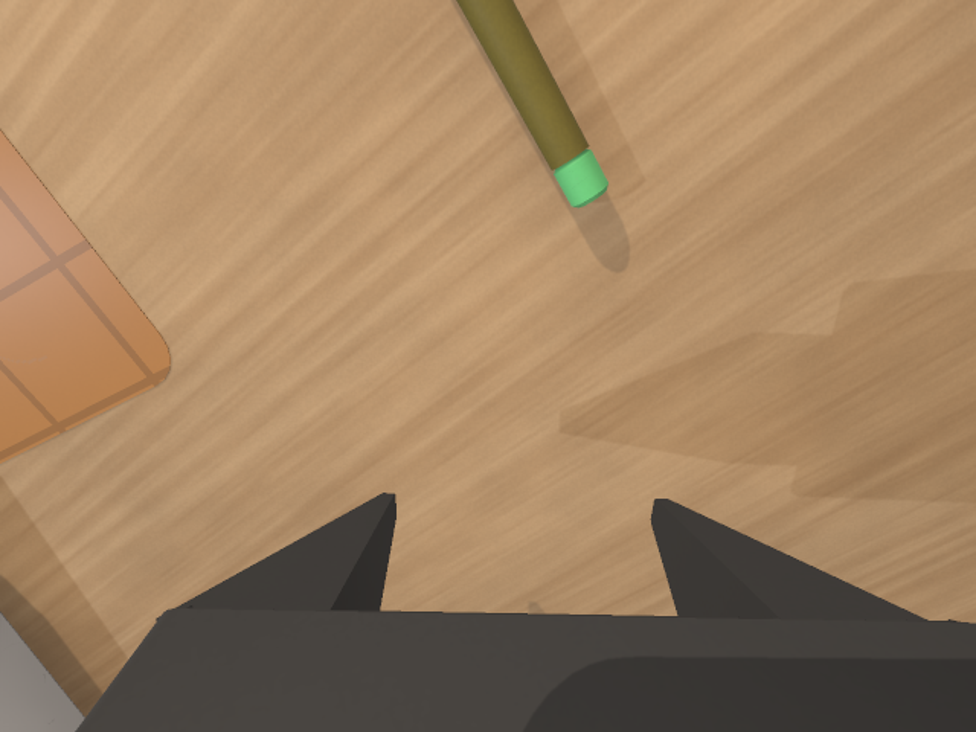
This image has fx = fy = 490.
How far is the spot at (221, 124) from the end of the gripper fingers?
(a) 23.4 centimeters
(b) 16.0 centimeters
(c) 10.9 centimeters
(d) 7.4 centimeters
c
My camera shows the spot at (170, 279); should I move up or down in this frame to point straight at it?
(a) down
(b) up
b
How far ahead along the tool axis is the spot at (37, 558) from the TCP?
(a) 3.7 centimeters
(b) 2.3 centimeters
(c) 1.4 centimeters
a
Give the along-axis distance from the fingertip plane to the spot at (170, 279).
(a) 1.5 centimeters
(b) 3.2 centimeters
b
